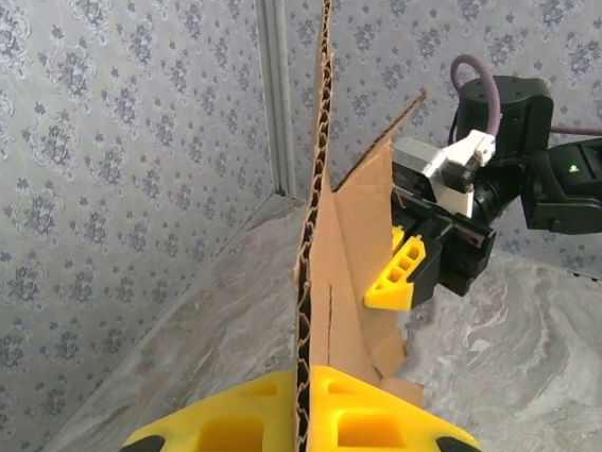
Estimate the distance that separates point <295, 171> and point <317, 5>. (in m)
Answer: The distance is about 0.380 m.
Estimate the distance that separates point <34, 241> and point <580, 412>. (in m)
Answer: The distance is about 0.762 m.
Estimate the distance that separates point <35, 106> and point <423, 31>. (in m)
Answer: The distance is about 0.593 m.
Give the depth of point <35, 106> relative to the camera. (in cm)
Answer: Looks like 46.2 cm.
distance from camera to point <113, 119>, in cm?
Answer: It's 56.0 cm away.
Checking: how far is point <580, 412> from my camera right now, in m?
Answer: Depth: 0.579 m.
